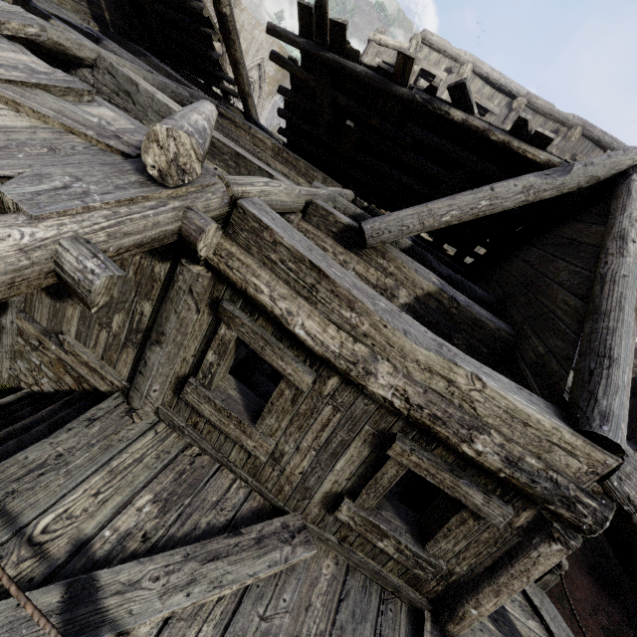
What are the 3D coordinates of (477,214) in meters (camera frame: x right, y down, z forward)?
(2.58, -1.69, 5.17)

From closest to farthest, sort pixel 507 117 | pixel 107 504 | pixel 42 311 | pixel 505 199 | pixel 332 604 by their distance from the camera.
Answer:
1. pixel 107 504
2. pixel 332 604
3. pixel 42 311
4. pixel 505 199
5. pixel 507 117

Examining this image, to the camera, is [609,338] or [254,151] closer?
[609,338]

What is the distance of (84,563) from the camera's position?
293 cm

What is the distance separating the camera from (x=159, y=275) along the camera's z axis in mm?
3709

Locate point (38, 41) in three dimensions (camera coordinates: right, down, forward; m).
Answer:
(-4.38, -4.33, 4.98)

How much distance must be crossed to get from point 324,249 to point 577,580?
11.1 m

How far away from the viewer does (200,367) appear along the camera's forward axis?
3912 mm

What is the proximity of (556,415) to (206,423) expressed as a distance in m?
3.97

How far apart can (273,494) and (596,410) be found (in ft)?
12.1

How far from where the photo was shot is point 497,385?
2965 millimetres

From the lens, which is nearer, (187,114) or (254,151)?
(187,114)

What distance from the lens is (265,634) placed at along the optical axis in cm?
316

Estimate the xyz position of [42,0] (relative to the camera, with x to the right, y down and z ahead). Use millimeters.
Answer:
(-6711, -7726, 7738)

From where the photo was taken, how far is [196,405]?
4039 mm

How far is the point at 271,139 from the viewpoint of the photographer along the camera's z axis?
9.09 m

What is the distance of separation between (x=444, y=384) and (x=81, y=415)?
4214 millimetres

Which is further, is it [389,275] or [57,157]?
[389,275]

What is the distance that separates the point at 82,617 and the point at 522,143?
9.01 meters

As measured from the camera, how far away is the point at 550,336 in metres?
4.37

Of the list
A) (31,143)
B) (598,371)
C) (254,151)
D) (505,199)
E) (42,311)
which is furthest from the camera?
(254,151)

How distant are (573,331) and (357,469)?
10.5 ft

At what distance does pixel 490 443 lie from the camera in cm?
304
